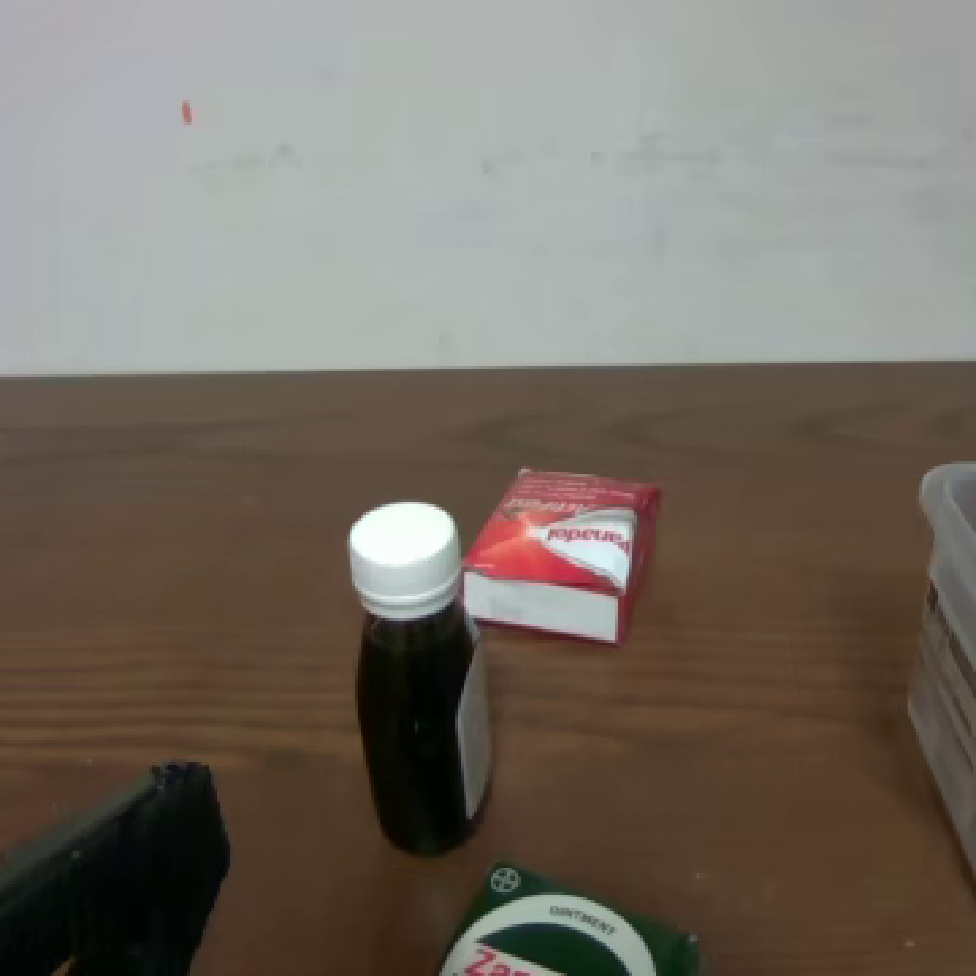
Give me the side offset to the bottle, measured from the fingertips.
A. left by 5.5 cm
B. right by 5.5 cm
A. left by 5.5 cm
How far does the hand need to go straight ahead to be even with the red box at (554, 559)?
A. 4.2 cm
B. 24.6 cm
C. 7.6 cm
D. 13.6 cm
B. 24.6 cm
How far away does the bottle sit from the point where this was shot?
A. 24.9 cm
B. 14.1 cm
A. 24.9 cm
Relative to where the hand is now, is the red box left or right?
A. right
B. left
B. left
